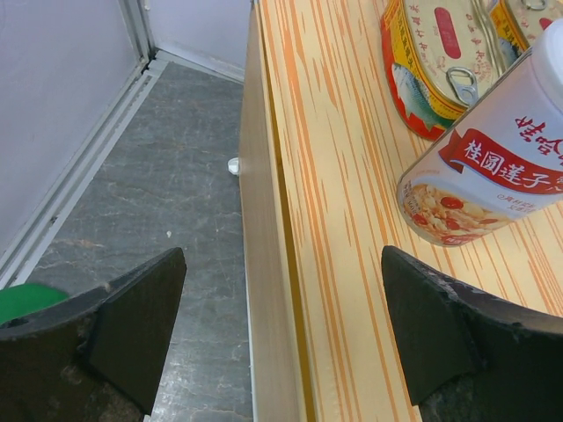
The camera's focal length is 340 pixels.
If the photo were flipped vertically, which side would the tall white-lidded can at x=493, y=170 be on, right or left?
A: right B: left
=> A
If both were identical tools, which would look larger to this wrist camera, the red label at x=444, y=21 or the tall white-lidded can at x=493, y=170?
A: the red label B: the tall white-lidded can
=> B
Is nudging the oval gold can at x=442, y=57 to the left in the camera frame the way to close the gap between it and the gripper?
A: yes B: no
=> A
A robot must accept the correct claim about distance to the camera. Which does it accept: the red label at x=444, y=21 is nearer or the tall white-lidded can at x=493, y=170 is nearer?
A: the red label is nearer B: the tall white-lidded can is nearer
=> B
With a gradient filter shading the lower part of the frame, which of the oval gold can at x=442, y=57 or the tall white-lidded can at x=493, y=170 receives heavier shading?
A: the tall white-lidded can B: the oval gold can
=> A
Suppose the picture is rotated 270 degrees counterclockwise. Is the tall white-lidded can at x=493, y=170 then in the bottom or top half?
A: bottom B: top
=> A
